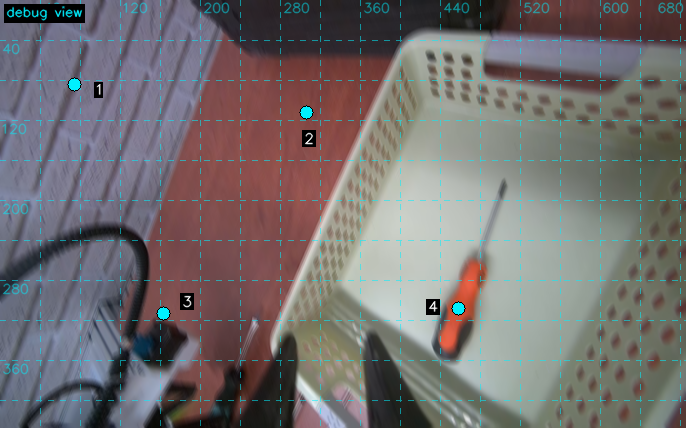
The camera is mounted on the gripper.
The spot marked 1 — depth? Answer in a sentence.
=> I'd say 40.5 cm.
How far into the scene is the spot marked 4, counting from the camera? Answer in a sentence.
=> It's 21.4 cm away.
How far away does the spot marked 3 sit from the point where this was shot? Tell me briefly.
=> Somewhere near 43.7 cm.
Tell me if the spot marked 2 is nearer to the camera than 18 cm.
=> nope
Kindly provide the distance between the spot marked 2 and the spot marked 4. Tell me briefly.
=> Just about 29.6 cm.
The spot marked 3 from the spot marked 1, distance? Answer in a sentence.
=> My estimate is 40.6 cm.
